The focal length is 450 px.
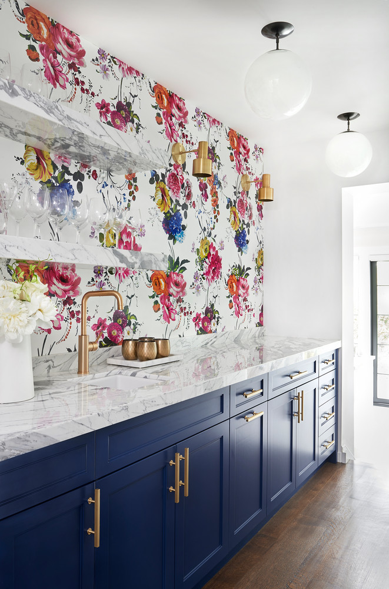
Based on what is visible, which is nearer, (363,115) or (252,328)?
(363,115)

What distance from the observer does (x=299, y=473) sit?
2797 mm

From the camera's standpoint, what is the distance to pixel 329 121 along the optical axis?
3.15m

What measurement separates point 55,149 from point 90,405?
3.70 feet

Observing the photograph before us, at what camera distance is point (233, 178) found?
3432mm

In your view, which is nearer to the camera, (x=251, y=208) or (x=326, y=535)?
(x=326, y=535)

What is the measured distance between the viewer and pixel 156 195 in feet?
8.54

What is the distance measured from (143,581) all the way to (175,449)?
438 mm

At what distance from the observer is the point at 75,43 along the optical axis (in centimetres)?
211

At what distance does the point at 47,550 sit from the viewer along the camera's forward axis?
3.90 ft

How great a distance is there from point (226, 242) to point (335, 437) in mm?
1722

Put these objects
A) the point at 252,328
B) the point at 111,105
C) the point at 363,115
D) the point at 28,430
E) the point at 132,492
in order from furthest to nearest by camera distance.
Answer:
the point at 252,328 > the point at 363,115 > the point at 111,105 > the point at 132,492 > the point at 28,430

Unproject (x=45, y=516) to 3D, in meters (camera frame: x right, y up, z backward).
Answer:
(-0.39, -0.58, -1.18)

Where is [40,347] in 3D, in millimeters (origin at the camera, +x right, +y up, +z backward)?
(-661, -226, -1919)

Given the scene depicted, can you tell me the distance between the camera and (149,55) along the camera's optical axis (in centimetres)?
233

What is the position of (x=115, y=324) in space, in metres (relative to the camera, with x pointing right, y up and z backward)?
(-0.41, -0.15, -2.33)

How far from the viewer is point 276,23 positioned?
2031 mm

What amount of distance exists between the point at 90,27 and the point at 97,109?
35 cm

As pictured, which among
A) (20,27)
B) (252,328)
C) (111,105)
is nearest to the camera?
(20,27)

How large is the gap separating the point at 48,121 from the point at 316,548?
2319mm

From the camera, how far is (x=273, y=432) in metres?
2.46

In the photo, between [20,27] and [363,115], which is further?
[363,115]

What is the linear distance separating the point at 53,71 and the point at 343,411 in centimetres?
303
